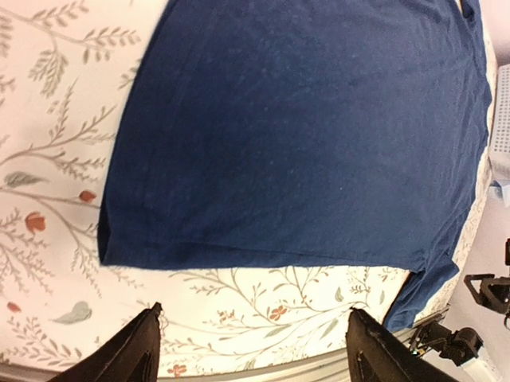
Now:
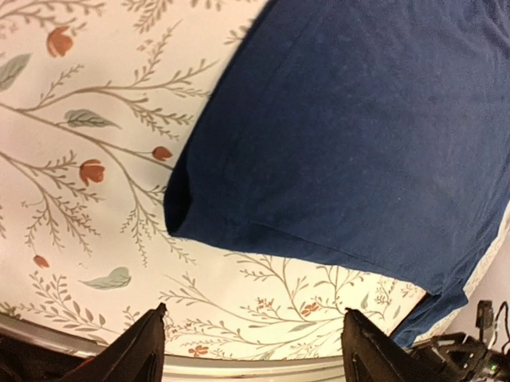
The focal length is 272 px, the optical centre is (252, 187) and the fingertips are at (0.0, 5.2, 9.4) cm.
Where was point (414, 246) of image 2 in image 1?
[377, 230]
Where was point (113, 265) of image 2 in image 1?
[73, 301]
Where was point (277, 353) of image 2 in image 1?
[260, 361]
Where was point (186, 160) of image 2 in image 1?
[105, 198]
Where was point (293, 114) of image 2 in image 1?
[197, 136]
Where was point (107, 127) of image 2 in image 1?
[39, 183]
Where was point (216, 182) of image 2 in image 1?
[135, 212]
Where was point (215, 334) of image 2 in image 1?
[187, 352]
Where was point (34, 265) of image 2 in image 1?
[9, 311]
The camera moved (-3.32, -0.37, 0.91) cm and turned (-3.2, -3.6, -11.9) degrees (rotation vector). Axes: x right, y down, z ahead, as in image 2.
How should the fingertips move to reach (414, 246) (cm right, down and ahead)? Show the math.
Match in image 1: (377, 230)
Lens distortion: too large to triangulate
Depth by eye ≈ 23.6 cm
Right of the camera ≈ 16.3 cm
Down from the camera ≈ 5.9 cm
Offset = (right, down, depth) − fingertips = (16.3, 5.9, 23.6) − (0.0, 5.2, 9.4) = (16.3, 0.7, 14.2) cm
Between the fingers? no
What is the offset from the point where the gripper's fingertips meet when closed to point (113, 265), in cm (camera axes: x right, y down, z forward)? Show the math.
Match in image 1: (73, 301)
Lens distortion: too large to triangulate
Depth by eye ≈ 12.2 cm
Right of the camera ≈ -7.1 cm
Down from the camera ≈ 4.0 cm
Offset = (right, down, depth) − fingertips = (-7.1, 4.0, 12.2) − (0.0, 5.2, 9.4) = (-7.1, -1.2, 2.8) cm
Between the fingers? no
